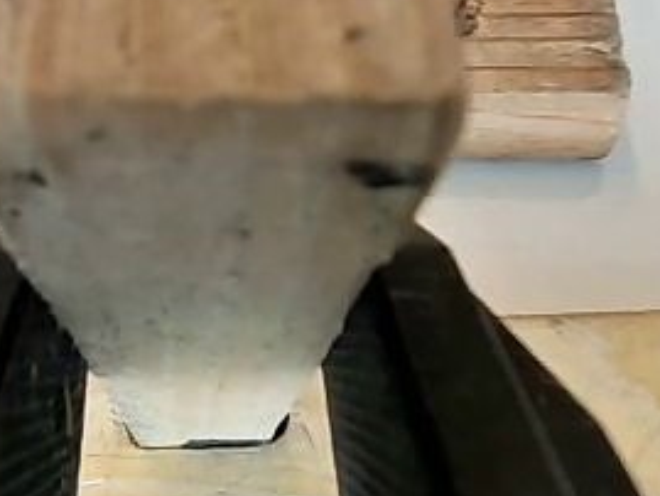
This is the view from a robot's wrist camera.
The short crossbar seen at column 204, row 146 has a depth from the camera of 0.052 metres.
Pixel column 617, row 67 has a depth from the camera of 0.176 metres.
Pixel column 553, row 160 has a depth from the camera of 0.190 metres.
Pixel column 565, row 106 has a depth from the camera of 0.176 metres.
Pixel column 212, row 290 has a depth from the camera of 0.065 metres.
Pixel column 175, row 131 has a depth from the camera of 0.051 metres.
